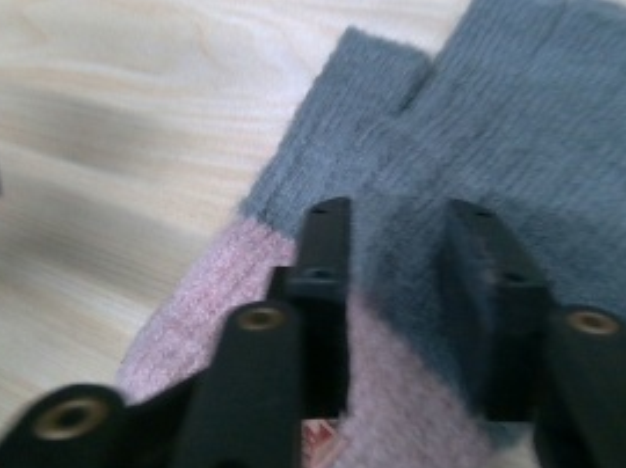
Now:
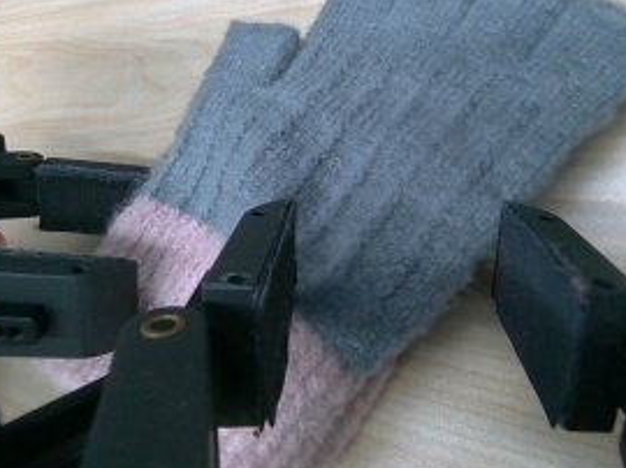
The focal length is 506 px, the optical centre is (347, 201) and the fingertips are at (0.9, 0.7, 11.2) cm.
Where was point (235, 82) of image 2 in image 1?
[356, 102]
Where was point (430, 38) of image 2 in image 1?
[581, 103]
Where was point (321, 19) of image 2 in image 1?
[452, 48]
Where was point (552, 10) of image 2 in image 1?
out of view
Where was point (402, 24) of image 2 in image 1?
[549, 79]
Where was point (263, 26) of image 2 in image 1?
[390, 44]
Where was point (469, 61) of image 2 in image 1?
[623, 139]
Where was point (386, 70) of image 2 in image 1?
[533, 130]
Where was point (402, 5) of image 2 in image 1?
[550, 58]
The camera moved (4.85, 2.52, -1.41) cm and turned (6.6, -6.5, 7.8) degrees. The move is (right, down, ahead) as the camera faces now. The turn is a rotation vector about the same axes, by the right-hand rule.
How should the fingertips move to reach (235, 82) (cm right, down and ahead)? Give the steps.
Same point in image 1: (356, 102)
Lens distortion: small
With the camera's turn undone = (356, 102) rotated by (-6.6, 6.5, -7.8) degrees = (404, 157)
Disparity in x = 404 - 235 = 169 px
Pixels from centre = 404 - 347 = 57 px
Depth = (focal length × move right - pixels from centre × move ahead) / disparity = (506 × 4.85 - 57 × (-1.41)) / 169 = (2454.1 - (-80.37)) / 169 = 2534.47 / 169 = 15.0 cm
Right of the camera = (x - centre x) × depth / focal length = (235 - 347) × 15.0 / 506 = -3.3 cm
Down from the camera = (y - centre y) × depth / focal length = (82 - 201) × 15.0 / 506 = -3.5 cm
Offset = (right, down, depth) - fingertips = (-3.3, -3.5, 15.0) - (0.9, 0.7, 11.2) = (-4.2, -4.2, 3.8) cm
Between the fingers? no
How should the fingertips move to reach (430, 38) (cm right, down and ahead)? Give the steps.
Same point in image 1: (581, 103)
Lens distortion: small
With the camera's turn undone = (581, 103) rotated by (-6.6, 6.5, -7.8) degrees = (637, 122)
Disparity in x = 637 - 430 = 207 px
Pixels from centre = 637 - 347 = 290 px
Depth = (focal length × move right - pixels from centre × move ahead) / disparity = (506 × 4.85 - 290 × (-1.41)) / 207 = (2454.1 - (-408.9)) / 207 = 2863 / 207 = 13.8 cm
Right of the camera = (x - centre x) × depth / focal length = (430 - 347) × 13.8 / 506 = 2.3 cm
Down from the camera = (y - centre y) × depth / focal length = (38 - 201) × 13.8 / 506 = -4.4 cm
Offset = (right, down, depth) - fingertips = (2.3, -4.4, 13.8) - (0.9, 0.7, 11.2) = (1.4, -5.1, 2.6) cm
Between the fingers? no
